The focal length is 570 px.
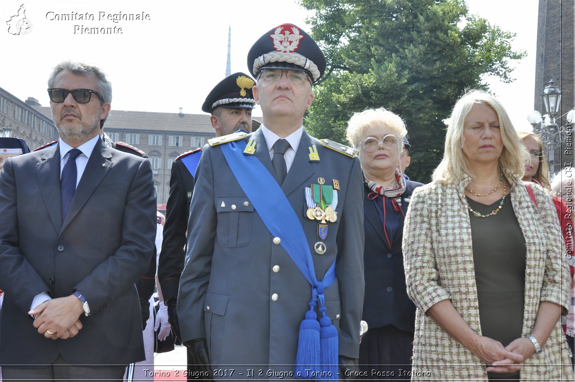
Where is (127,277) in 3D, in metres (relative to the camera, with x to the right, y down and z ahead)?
(-0.92, 0.50, 3.24)

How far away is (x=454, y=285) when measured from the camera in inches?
122

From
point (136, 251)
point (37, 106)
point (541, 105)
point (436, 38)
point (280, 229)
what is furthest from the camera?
point (37, 106)

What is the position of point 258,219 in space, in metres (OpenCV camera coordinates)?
(-0.14, 0.14, 2.80)

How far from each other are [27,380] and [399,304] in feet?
7.39

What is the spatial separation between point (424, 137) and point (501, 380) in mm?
17865

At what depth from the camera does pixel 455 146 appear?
3449 millimetres

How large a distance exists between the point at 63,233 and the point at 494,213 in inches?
96.9

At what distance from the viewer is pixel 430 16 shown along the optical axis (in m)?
20.9

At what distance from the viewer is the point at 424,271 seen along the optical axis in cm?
319

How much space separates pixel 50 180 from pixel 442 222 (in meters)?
2.29

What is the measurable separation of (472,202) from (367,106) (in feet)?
57.6

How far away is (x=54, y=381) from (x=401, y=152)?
2885mm

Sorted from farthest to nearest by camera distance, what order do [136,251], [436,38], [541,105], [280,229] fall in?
[541,105]
[436,38]
[136,251]
[280,229]

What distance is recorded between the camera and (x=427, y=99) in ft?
65.4

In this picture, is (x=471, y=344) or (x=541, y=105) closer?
(x=471, y=344)

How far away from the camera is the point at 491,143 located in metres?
3.37

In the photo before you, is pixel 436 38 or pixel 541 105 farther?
pixel 541 105

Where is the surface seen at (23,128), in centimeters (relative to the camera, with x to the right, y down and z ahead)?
(-2658, -630, 5706)

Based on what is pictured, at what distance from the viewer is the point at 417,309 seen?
3.33 metres

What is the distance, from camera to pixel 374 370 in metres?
3.66

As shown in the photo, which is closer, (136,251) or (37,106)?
(136,251)

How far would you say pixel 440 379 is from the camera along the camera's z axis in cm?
307
